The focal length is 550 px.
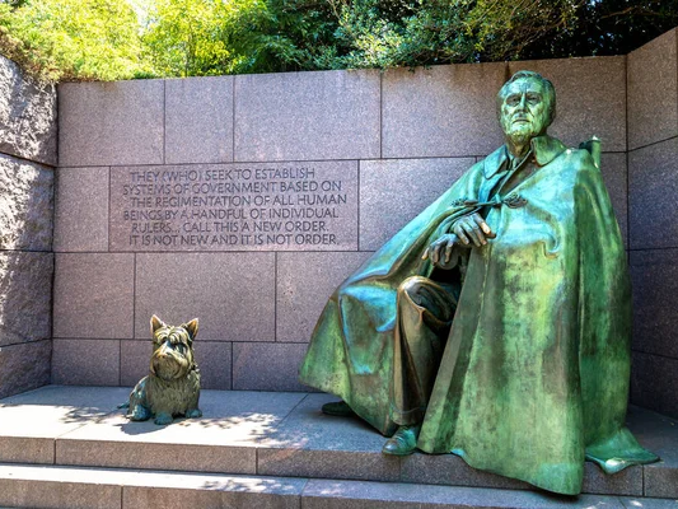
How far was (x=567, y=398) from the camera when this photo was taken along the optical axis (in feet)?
10.7

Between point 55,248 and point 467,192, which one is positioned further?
point 55,248

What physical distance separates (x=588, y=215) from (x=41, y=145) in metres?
5.37

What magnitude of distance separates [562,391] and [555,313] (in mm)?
460

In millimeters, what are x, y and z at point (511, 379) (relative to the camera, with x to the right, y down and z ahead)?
(1073, 777, 3410)

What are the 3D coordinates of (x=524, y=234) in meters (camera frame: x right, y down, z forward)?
(1.18, -0.13, 3.50)

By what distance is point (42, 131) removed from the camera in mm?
5925

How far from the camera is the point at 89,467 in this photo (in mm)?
3949

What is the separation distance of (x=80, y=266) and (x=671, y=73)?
6048 mm

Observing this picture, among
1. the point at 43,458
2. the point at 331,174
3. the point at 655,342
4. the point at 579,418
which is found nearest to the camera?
the point at 579,418

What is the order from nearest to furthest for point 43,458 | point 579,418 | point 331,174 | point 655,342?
point 579,418 → point 43,458 → point 655,342 → point 331,174

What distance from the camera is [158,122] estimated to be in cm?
600

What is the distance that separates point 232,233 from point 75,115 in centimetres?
221

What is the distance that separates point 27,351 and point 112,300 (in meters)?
0.93

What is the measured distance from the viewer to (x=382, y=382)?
13.3ft

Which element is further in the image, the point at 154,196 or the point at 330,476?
the point at 154,196

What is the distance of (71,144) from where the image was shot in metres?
6.13

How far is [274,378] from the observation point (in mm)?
5692

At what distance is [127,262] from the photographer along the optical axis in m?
5.98

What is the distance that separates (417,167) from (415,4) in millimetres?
2758

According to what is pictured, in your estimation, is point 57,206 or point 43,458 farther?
point 57,206

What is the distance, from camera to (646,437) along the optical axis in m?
4.04

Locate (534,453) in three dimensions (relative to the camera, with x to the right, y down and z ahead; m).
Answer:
(1.18, 1.20, 3.30)
